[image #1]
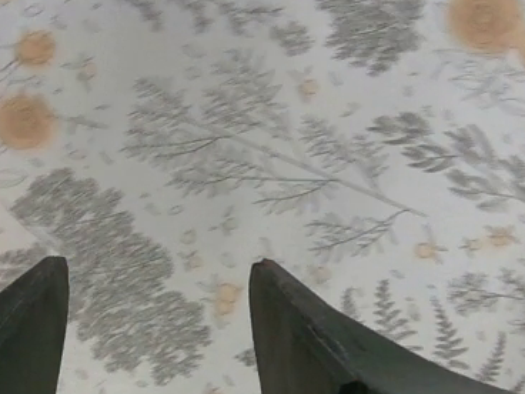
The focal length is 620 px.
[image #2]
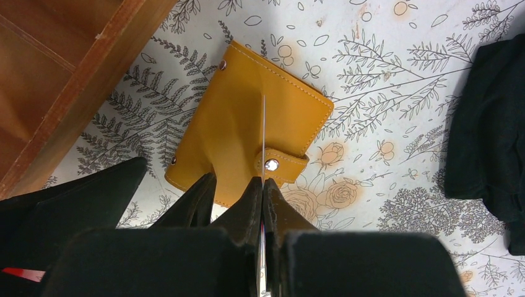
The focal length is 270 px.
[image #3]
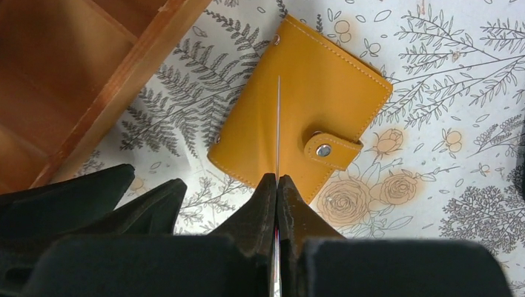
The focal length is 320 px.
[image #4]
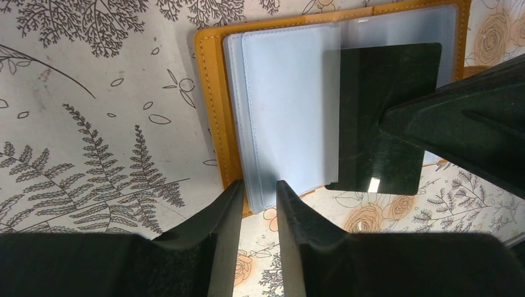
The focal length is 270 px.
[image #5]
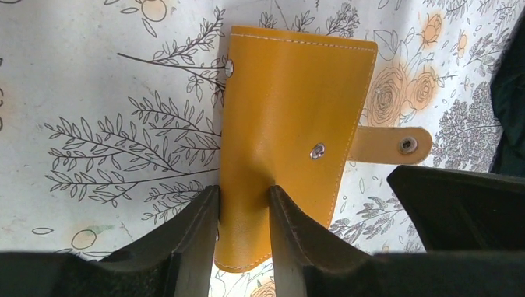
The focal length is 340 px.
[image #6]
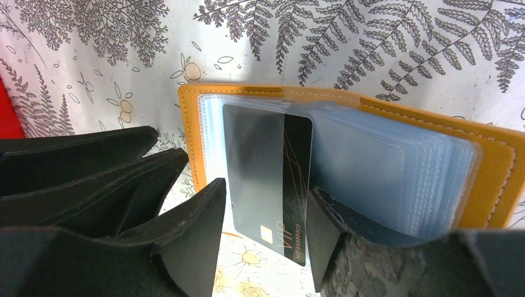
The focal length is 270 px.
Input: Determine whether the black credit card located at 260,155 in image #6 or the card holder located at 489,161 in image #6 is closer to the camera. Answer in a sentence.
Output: The nearer to the camera, of the black credit card located at 260,155 in image #6 and the card holder located at 489,161 in image #6, is the card holder.
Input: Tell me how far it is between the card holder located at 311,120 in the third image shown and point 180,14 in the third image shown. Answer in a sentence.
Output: The straight-line distance between the card holder located at 311,120 in the third image shown and point 180,14 in the third image shown is 9.4 cm.
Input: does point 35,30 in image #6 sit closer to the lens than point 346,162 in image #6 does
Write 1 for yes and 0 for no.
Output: 0
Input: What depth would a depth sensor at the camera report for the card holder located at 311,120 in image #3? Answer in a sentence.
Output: Seen from the camera, the card holder located at 311,120 in image #3 lies at a depth of 19.6 cm.
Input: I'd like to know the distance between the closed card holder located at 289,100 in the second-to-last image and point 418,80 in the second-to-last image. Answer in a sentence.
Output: The closed card holder located at 289,100 in the second-to-last image and point 418,80 in the second-to-last image sit about 13.1 cm from each other.
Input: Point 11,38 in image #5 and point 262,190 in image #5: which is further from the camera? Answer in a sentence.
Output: Of point 11,38 in image #5 and point 262,190 in image #5, the one sitting further away is point 262,190 in image #5.
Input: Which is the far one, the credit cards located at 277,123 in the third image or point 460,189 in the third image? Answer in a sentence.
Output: Between the credit cards located at 277,123 in the third image and point 460,189 in the third image, the one lying at greater depth is point 460,189 in the third image.
